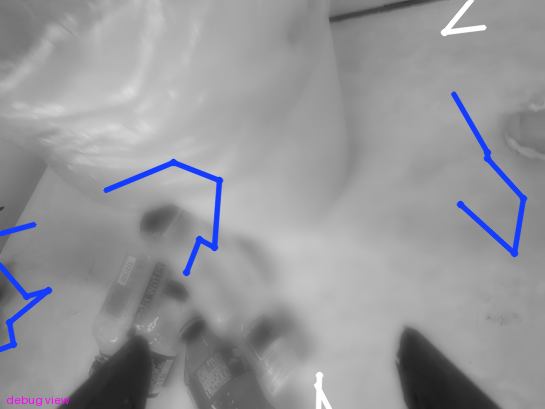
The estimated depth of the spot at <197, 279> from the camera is 13.5 inches.
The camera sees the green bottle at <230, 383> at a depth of 11.5 inches.
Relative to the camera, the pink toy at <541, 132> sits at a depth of 11.1 inches.
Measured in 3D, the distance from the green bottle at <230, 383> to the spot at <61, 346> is 13.0 inches.
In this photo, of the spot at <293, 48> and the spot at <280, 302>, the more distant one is the spot at <280, 302>.
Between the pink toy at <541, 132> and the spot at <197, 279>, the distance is 15.3 inches.
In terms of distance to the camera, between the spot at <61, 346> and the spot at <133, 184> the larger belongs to the spot at <61, 346>.
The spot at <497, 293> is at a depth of 10.9 inches.
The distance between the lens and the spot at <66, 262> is 20.8 inches.
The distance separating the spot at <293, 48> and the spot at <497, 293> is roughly 11.1 inches.
